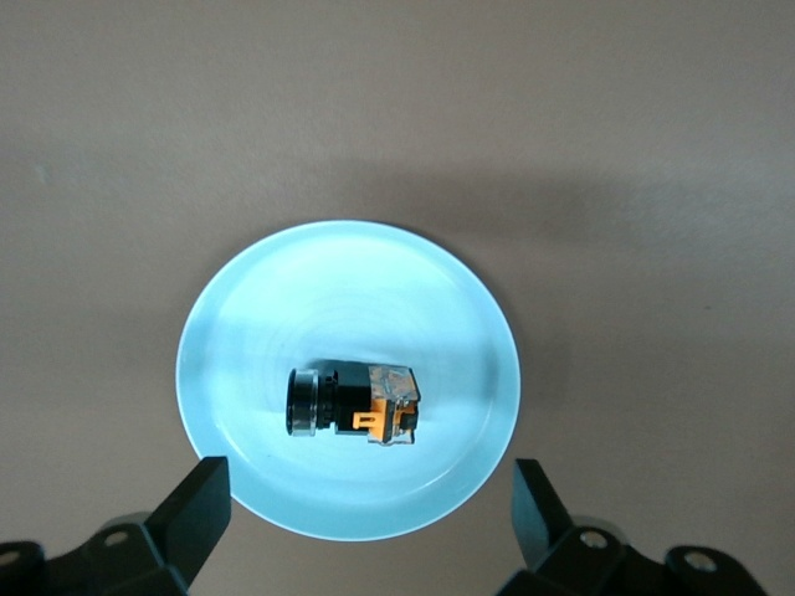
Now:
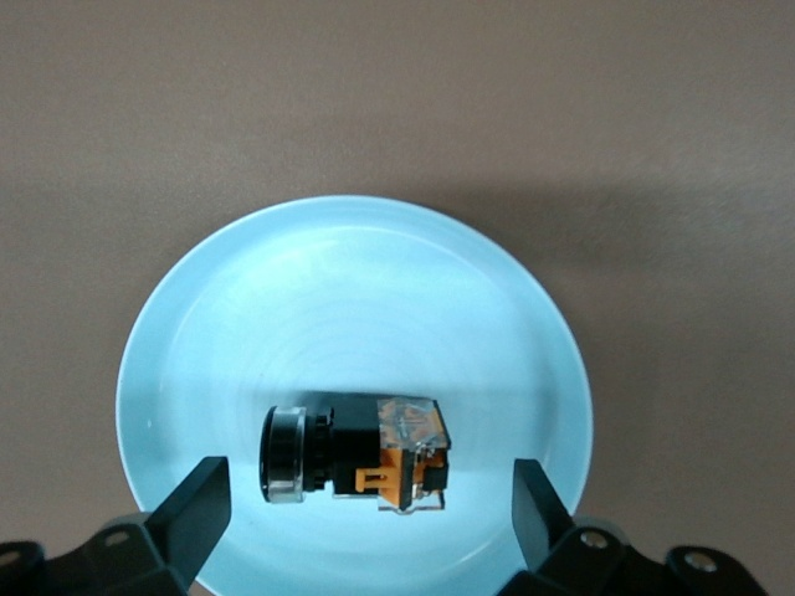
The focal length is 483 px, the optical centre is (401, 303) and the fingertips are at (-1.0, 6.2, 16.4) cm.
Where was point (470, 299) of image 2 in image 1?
[436, 294]
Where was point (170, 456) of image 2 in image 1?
[212, 403]
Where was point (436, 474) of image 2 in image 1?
[409, 419]
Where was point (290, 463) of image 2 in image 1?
[307, 408]
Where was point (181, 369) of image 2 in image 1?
[223, 340]
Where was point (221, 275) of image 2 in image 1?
[256, 272]
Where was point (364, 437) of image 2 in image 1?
[360, 391]
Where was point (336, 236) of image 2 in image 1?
[342, 246]
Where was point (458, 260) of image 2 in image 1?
[430, 266]
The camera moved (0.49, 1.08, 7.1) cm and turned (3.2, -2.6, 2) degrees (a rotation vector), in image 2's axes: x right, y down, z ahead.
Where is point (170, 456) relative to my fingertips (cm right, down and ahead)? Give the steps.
In image 1: (212, 403)
Lens distortion: small
Without the rotation = (212, 403) rotated by (-3.2, 2.6, -2) degrees = (239, 436)
Disparity in x = 239 − 170 = 69 px
Pixels from centre = 239 − 401 = -162 px
Depth = (focal length × move right − pixels from centre × move ahead) ÷ disparity = (483 × 0.49 − (-162) × 7.1) ÷ 69 = (236.67 − (-1150.2)) ÷ 69 = 1386.87 ÷ 69 = 20.1 cm
Right of the camera = (x − centre x) × depth ÷ focal length = (170 − 401) × 20.1 ÷ 483 = -9.6 cm
Down from the camera = (y − centre y) × depth ÷ focal length = (456 − 303) × 20.1 ÷ 483 = 6.4 cm
From the fingertips = (right, down, depth) − fingertips = (-9.6, 6.4, 20.1) − (-1.0, 6.2, 16.4) = (-8.6, 0.2, 3.7) cm
Between the fingers? no
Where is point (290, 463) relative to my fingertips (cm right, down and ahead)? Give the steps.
In image 1: (307, 408)
Lens distortion: small
Without the rotation = (307, 408) rotated by (-3.2, 2.6, -2) degrees = (333, 439)
Disparity in x = 333 − 290 = 43 px
Pixels from centre = 333 − 401 = -68 px
Depth = (focal length × move right − pixels from centre × move ahead) ÷ disparity = (483 × 0.49 − (-68) × 7.1) ÷ 43 = (236.67 − (-482.8)) ÷ 43 = 719.47 ÷ 43 = 16.7 cm
Right of the camera = (x − centre x) × depth ÷ focal length = (290 − 401) × 16.7 ÷ 483 = -3.8 cm
Down from the camera = (y − centre y) × depth ÷ focal length = (463 − 303) × 16.7 ÷ 483 = 5.5 cm
From the fingertips = (right, down, depth) − fingertips = (-3.8, 5.5, 16.7) − (-1.0, 6.2, 16.4) = (-2.8, -0.7, 0.3) cm
Between the fingers? maybe
